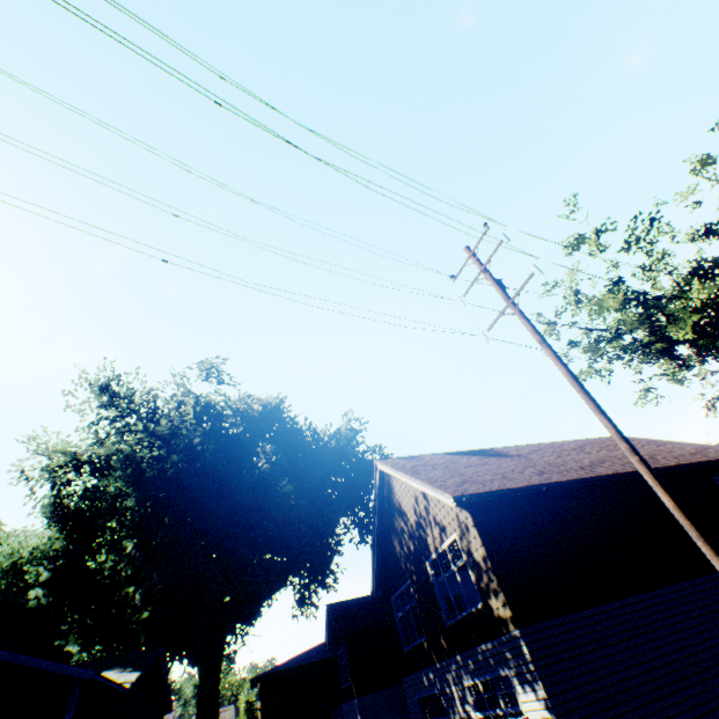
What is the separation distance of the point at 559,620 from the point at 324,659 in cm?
4327

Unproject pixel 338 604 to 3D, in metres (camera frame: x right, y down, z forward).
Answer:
(-1.58, 18.71, 28.03)

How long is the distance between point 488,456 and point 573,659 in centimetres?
887

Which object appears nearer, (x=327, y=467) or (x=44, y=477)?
(x=44, y=477)

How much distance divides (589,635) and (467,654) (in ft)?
12.5

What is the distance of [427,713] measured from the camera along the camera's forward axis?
13907 millimetres

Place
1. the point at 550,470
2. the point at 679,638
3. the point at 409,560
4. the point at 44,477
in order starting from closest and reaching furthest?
the point at 679,638, the point at 550,470, the point at 409,560, the point at 44,477

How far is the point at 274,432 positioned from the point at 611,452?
26904 millimetres

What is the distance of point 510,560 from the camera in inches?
413

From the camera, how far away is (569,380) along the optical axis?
8.37 meters

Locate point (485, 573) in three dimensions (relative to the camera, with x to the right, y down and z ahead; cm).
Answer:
(360, 614, 1052)

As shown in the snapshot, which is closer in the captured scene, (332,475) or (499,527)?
(499,527)

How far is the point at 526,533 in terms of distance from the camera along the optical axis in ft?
36.8

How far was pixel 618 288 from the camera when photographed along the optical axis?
75.4 feet

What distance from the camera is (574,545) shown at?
11.3 metres

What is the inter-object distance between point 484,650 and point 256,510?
2277 cm

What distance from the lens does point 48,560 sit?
22.5 meters

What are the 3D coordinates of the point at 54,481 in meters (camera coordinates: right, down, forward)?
(-20.58, 8.30, 25.11)

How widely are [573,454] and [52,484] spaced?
104 ft

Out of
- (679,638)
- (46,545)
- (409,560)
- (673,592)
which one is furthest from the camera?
(46,545)

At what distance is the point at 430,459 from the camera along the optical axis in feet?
57.3

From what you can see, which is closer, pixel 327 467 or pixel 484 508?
pixel 484 508

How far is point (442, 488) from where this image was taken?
12224 millimetres
